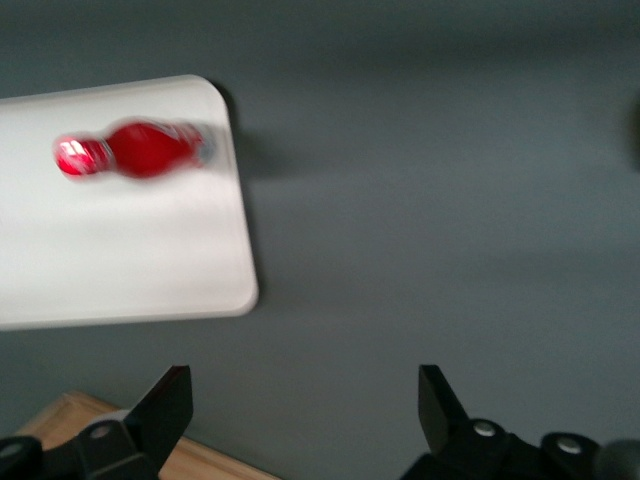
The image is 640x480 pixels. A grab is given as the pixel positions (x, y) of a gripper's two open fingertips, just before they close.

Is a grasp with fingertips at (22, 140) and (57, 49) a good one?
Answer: No

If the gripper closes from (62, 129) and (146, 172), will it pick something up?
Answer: Yes

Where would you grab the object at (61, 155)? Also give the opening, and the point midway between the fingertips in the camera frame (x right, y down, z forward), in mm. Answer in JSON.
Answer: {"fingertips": [[106, 117], [125, 188]], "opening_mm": 49, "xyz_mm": [-148, -62, 272]}

